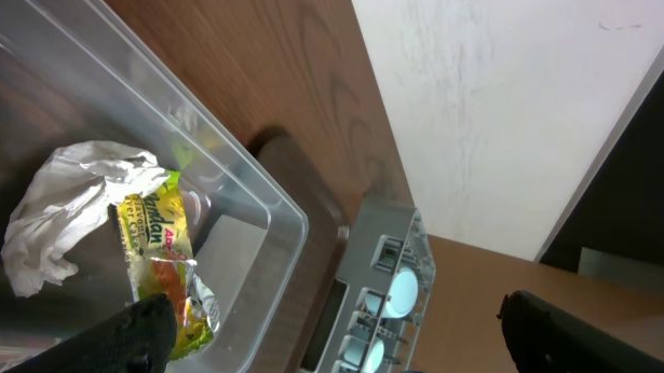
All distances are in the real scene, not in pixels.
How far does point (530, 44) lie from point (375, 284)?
41.1cm

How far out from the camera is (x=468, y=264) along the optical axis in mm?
1152

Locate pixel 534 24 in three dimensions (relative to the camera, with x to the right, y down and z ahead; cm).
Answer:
(23.8, -19.0, 40.4)

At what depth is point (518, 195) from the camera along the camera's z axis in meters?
0.769

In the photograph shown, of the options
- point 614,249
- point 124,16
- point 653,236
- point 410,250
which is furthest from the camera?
point 614,249

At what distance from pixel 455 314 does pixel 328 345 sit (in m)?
0.681

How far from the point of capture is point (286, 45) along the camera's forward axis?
373 mm

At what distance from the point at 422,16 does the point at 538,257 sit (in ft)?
2.952

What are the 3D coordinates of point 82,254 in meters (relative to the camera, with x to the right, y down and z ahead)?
(-0.160, 0.044, 0.225)

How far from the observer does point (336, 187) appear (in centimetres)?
55.0

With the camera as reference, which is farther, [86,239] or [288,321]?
[288,321]

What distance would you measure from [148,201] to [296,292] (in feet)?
0.996

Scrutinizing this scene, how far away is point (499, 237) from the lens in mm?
1028

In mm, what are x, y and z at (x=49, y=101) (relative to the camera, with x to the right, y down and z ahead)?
(-160, -48, 198)

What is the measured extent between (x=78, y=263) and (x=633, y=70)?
58.7 cm

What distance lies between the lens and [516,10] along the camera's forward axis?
0.398m

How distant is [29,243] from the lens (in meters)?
0.176

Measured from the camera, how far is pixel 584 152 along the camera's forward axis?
0.568 metres

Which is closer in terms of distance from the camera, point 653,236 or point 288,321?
point 288,321

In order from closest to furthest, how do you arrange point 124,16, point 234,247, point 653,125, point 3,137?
point 3,137 → point 124,16 → point 234,247 → point 653,125

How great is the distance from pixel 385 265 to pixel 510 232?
1.787 ft

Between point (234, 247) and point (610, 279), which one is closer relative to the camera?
point (234, 247)

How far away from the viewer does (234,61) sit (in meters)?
0.314
